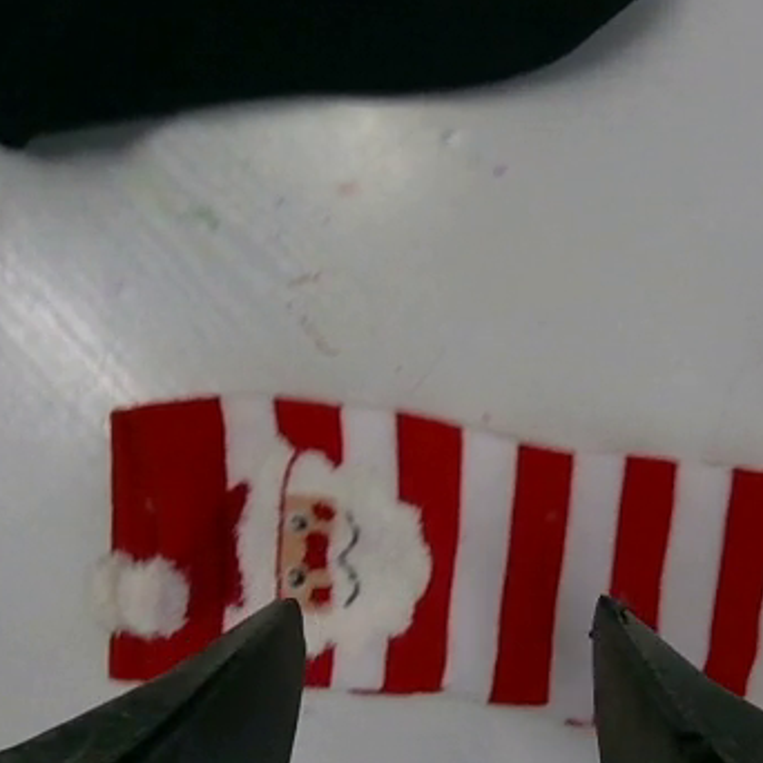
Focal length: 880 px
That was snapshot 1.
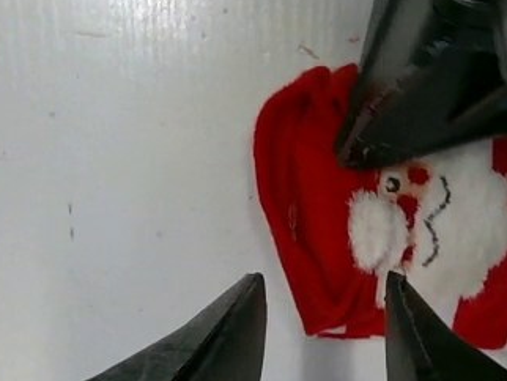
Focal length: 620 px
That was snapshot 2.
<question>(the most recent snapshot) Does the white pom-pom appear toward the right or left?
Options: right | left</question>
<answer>right</answer>
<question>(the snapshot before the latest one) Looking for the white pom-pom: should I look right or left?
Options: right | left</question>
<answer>left</answer>
